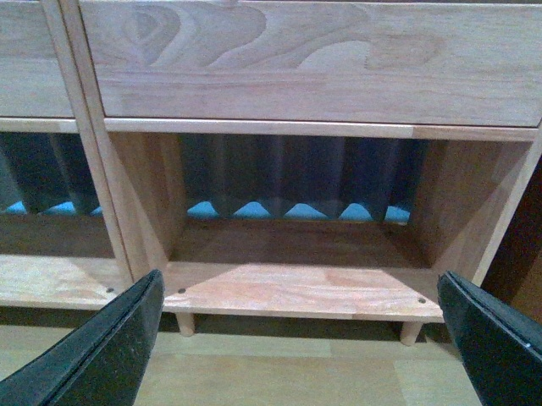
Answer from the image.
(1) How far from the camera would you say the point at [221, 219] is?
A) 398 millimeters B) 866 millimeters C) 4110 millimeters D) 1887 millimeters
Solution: B)
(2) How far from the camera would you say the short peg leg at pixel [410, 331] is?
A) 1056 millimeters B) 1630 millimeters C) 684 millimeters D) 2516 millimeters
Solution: C)
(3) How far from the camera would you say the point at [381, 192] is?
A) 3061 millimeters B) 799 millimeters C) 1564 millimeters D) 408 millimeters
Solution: B)
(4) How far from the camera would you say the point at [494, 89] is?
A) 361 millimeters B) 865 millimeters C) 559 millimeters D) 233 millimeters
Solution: A)
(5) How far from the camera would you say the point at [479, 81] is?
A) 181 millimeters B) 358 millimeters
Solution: B)
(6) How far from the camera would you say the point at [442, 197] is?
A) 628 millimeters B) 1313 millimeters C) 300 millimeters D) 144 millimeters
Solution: A)
